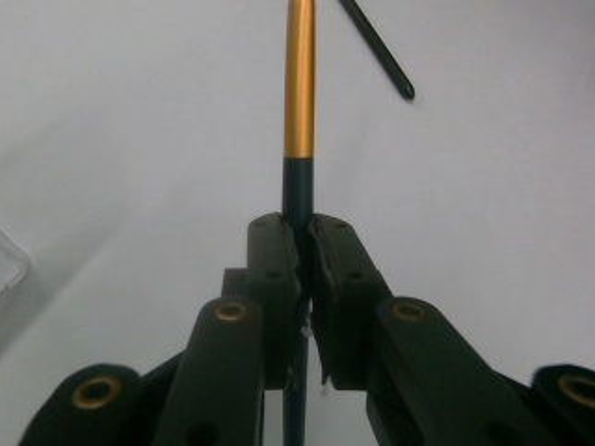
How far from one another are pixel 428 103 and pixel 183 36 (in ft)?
0.484

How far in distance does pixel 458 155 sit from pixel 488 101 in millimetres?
51

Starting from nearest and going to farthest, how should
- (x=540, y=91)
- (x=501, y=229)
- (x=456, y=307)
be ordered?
(x=456, y=307) → (x=501, y=229) → (x=540, y=91)

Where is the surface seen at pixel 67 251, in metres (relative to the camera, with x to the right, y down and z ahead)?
(-0.095, 0.012, 0.158)

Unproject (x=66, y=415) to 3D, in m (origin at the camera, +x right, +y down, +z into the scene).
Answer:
(-0.030, 0.025, 0.049)

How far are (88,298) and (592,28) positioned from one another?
1.217 ft

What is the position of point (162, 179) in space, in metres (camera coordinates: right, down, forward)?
(-0.063, -0.020, 0.183)

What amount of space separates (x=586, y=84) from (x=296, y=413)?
0.956ft

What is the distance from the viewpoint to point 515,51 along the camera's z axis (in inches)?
11.05

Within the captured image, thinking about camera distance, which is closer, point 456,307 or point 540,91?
point 456,307

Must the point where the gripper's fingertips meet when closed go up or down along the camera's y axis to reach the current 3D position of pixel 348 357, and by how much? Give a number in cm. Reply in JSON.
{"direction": "down", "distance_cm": 1.7}

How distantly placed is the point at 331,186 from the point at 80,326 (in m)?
0.127

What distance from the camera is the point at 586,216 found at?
22.7 centimetres

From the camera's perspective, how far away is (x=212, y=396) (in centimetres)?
5.0

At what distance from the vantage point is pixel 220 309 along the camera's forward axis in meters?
0.066

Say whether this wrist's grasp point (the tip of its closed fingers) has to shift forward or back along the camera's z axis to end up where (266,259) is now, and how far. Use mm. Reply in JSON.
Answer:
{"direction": "back", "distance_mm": 37}

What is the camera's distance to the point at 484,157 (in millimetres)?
231

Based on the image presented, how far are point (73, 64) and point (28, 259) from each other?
0.110 meters

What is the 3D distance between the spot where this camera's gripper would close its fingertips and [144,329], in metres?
0.078

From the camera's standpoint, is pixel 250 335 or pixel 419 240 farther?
pixel 419 240

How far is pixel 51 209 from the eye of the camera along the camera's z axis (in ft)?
0.539

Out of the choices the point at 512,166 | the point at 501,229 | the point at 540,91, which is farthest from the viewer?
the point at 540,91

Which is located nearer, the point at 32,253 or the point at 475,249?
the point at 32,253

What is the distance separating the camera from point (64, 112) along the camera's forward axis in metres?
0.187

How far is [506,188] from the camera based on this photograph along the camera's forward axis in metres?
0.225

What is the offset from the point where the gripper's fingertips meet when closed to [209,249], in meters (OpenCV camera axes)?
(-0.037, 0.004, 0.058)

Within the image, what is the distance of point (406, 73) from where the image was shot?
250 mm
